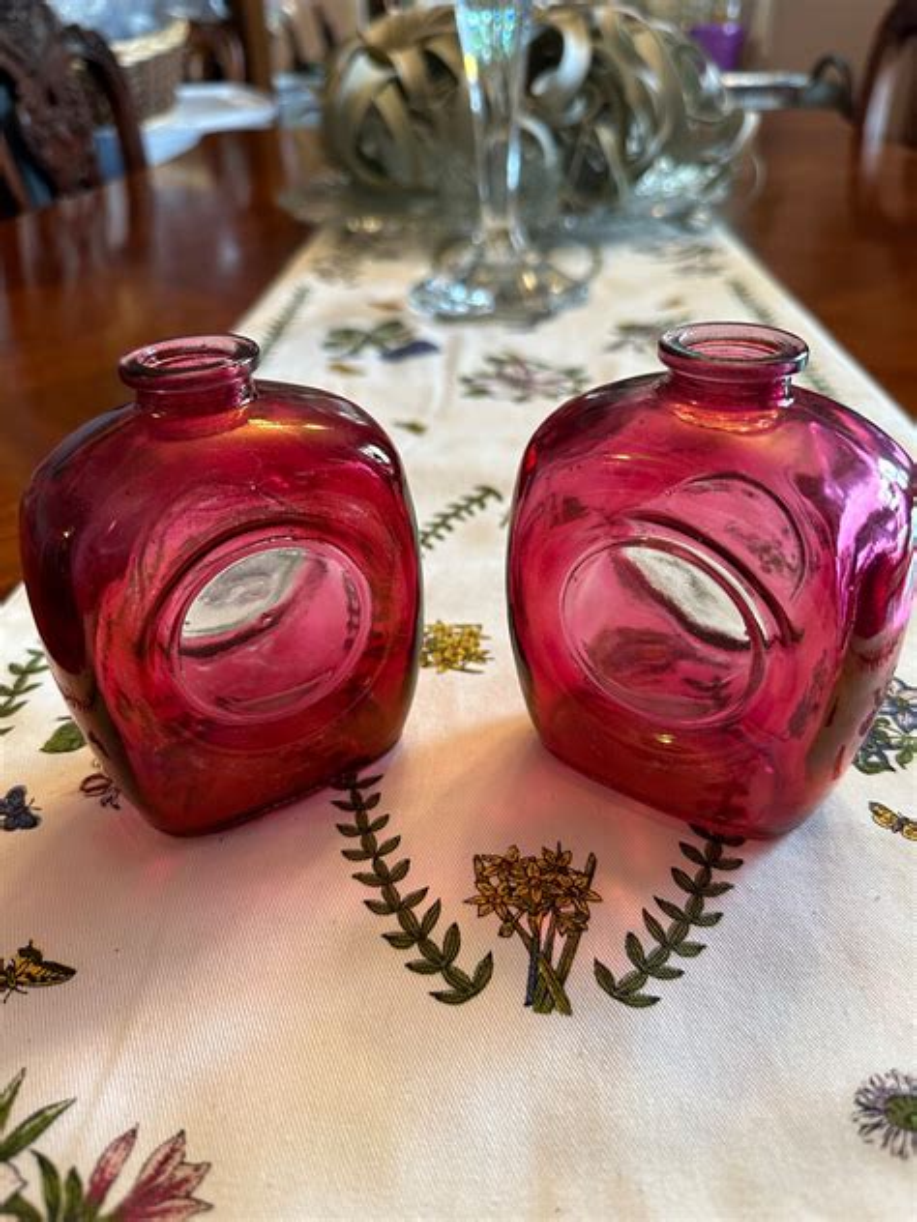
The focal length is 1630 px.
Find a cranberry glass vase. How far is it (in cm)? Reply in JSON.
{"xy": [223, 586], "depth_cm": 40.6}
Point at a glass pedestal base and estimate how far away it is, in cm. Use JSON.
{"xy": [496, 285], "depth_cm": 79.0}
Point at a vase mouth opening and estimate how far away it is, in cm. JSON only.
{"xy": [734, 350], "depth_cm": 37.1}
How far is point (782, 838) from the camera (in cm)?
38.7
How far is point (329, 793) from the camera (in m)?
0.41
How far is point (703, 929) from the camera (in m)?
0.36
